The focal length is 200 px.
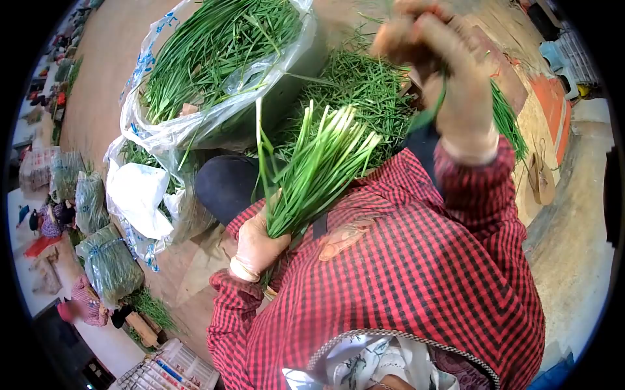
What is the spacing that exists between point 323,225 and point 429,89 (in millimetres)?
286

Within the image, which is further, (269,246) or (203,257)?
(203,257)

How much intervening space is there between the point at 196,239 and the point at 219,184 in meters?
0.725

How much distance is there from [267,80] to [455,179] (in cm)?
38.4

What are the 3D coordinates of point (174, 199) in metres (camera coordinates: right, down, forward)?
(-0.366, 0.005, 0.426)

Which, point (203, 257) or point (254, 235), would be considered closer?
point (254, 235)

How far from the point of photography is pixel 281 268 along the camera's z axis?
0.384 meters

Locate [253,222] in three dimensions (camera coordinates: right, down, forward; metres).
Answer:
(-0.101, 0.040, 0.314)

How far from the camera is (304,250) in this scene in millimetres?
352

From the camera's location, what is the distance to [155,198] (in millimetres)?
435

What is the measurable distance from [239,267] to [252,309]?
0.086 m

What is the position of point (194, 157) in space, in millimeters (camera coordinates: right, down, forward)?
(-374, -124, 532)

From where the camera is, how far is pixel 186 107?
1.163ft

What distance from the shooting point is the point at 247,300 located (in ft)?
0.981

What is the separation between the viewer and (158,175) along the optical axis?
435 mm

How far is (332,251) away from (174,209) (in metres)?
0.443

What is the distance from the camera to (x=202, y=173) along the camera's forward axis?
365 millimetres

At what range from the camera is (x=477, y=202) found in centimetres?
17.7

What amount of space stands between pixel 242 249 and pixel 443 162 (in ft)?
1.067

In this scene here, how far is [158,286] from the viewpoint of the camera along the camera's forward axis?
1086 millimetres
